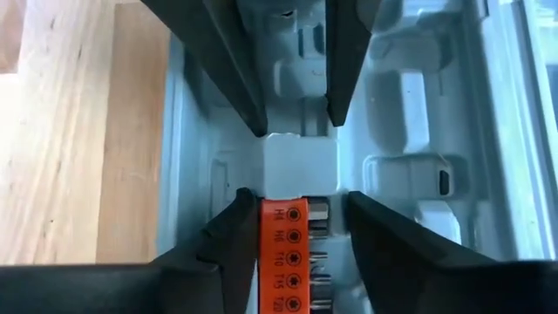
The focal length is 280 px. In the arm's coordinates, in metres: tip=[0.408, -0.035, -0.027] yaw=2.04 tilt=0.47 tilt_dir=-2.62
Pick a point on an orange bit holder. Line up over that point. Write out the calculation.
Orange bit holder: at (287, 262)
Going straight down, the gripper lands at: (306, 206)
Error right in the image ≈ -0.007 m
Error up in the image ≈ -0.018 m
Image right, in the arm's axes = (cos(yaw), sin(yaw)) = (cos(2.04), sin(2.04)) = (-0.452, 0.892)
Image up, in the arm's axes = (-sin(yaw), cos(yaw)) = (-0.892, -0.452)
Move = error right * image right + error up * image up = -0.007 * (-0.452, 0.892) + (-0.018) * (-0.892, -0.452) = (0.019, 0.002) m
Target = tip + move = (0.408, -0.035) + (0.019, 0.002) = (0.427, -0.033) m
Distance to move = sqrt(0.019^2 + 0.002^2) = 0.019 m
Lined up already (within 0.02 m)? 0.019 < 0.02, so yes
